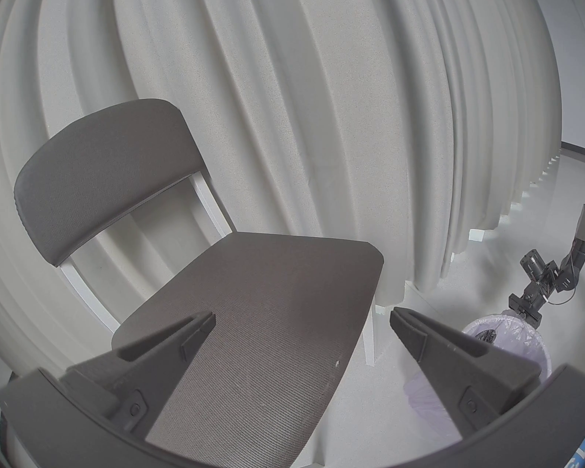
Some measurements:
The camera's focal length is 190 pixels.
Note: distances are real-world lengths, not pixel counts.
direct distance point 364,83–point 407,62:
12.6 centimetres
range to point 154,266:
41.1 centimetres
point 364,83 z-depth:
28.9 centimetres
point 468,219 farther than point 229,82 by:
27.0 centimetres
distance camera to point 407,62:
26.6 centimetres
deeper of point 161,128 and point 353,189:
Point 353,189
3D dist point 229,82 to point 161,128:
16.9 centimetres
